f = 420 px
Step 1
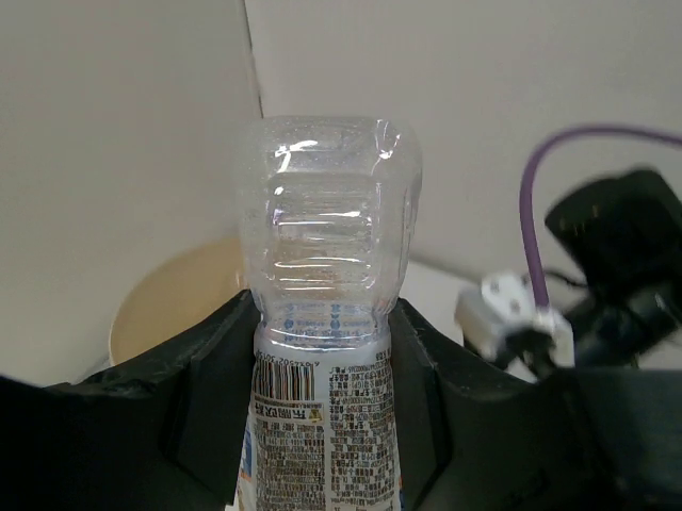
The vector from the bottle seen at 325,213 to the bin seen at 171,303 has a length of 42 centimetres.
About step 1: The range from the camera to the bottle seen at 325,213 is 13 centimetres.
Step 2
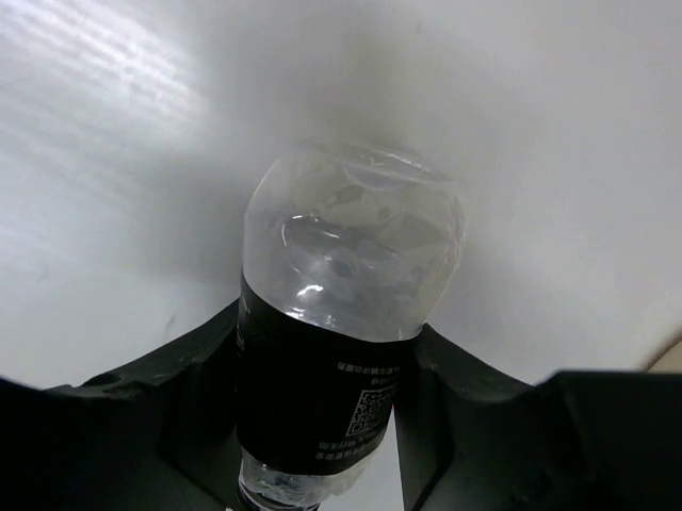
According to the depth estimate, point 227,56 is 13 centimetres from the camera.
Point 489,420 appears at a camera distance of 5 centimetres.
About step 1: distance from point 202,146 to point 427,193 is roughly 40 centimetres
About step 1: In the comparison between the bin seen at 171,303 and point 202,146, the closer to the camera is the bin seen at 171,303.
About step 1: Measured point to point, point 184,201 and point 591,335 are 64 centimetres apart.
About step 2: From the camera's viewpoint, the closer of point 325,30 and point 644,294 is point 325,30.
